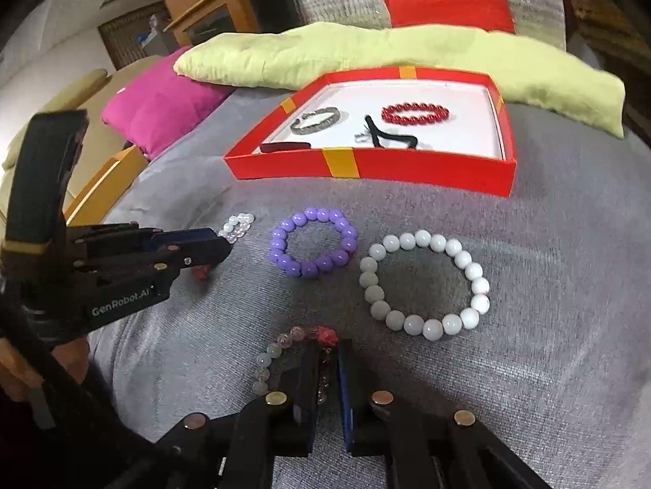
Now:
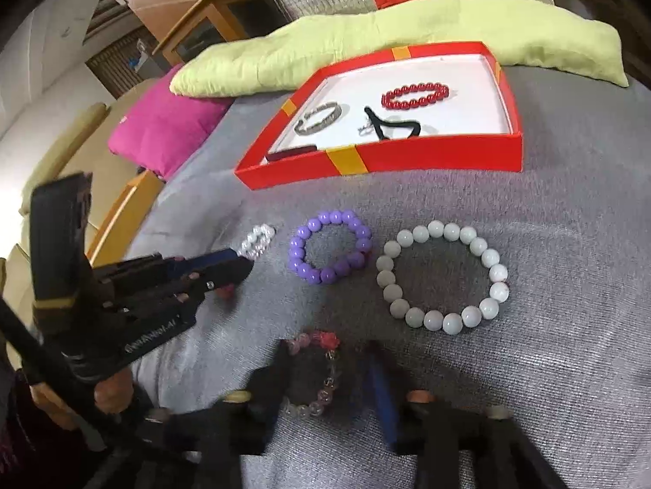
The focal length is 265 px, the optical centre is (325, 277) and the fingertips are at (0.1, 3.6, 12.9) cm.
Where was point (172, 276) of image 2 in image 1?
[148, 246]
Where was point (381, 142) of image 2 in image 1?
[377, 149]
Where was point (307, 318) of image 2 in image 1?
[282, 310]
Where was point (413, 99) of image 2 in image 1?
[413, 116]
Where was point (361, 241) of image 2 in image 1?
[346, 240]
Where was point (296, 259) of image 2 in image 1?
[277, 249]
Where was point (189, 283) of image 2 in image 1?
[167, 255]
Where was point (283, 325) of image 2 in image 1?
[256, 315]
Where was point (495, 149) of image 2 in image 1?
[487, 172]
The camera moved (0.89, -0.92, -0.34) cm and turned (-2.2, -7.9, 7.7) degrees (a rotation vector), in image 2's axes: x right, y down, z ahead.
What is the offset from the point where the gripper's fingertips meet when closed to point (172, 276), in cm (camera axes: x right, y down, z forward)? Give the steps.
Same point in image 1: (148, 246)
Lens distortion: too large to triangulate
Estimated depth: about 17.3 cm
Right of the camera: about -11.4 cm
Down from the camera: about -0.1 cm
Offset = (right, down, depth) - fingertips = (-11.4, -0.1, 17.3) - (0.1, 3.6, 12.9) = (-11.5, -3.7, 4.4) cm
Would the fingertips close on that exact spot? no
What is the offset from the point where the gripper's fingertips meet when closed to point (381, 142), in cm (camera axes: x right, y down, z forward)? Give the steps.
Same point in image 1: (377, 149)
Lens distortion: large, but it has little effect on this depth
Corrected for the turn = (377, 149) rotated by (2.2, 7.9, -7.7) degrees = (398, 123)
Parallax in y = 123 - 142 = -19 px
Pixels from centre = 123 - 277 = -154 px
Depth = (focal length * move down - pixels from centre * move ahead) / parallax = (265 * (-0.92) - (-154) * (-0.34)) / (-19) = (-243.8 - 52.36) / (-19) = -296.16 / (-19) = 15.6 cm
Right of the camera: about 3.7 cm
Down from the camera: about -8.9 cm
Offset = (right, down, depth) - fingertips = (3.7, -8.9, 15.6) - (0.1, 3.6, 12.9) = (3.6, -12.5, 2.7) cm
Would the fingertips close on that exact spot? no
